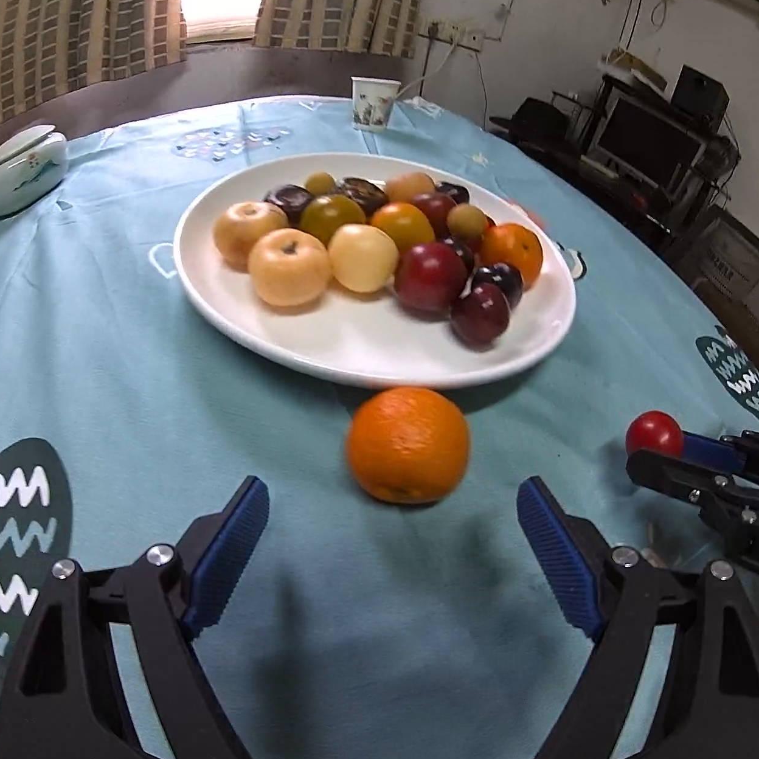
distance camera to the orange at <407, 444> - 0.121m
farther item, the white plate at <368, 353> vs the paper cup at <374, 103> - The paper cup
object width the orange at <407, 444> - 0.044m
